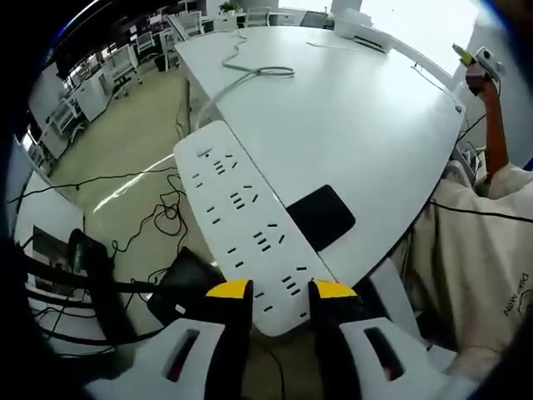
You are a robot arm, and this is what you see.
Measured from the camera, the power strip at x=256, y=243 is 13.5 centimeters away.
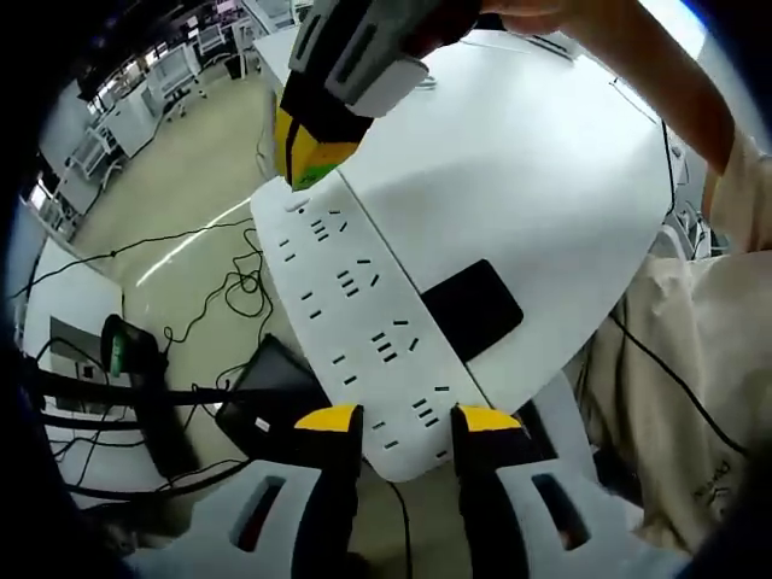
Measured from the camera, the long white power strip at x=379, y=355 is 13.1 centimeters away.
